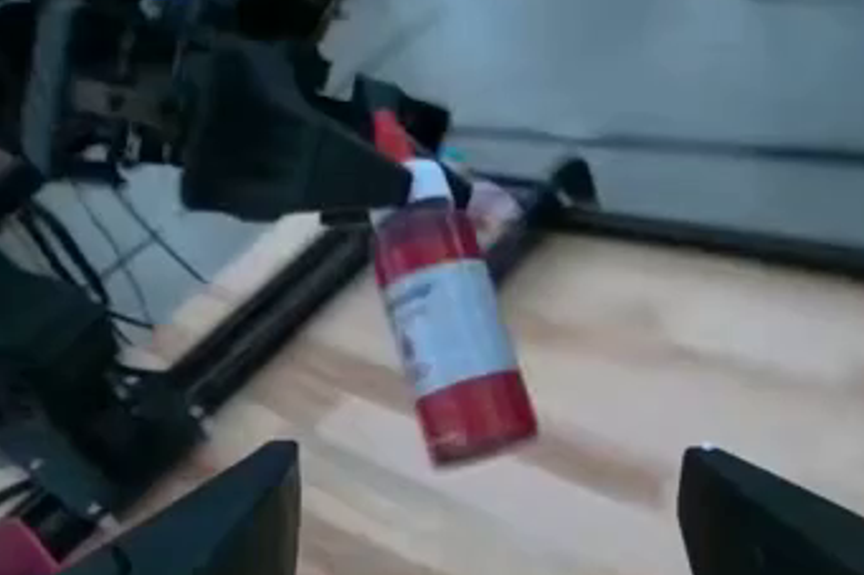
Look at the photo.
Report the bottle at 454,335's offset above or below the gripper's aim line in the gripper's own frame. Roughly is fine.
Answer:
0.03 m down.
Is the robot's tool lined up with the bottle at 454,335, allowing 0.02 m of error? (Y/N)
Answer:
N.
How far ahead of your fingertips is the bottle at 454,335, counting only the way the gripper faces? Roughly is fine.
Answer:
0.15 m.
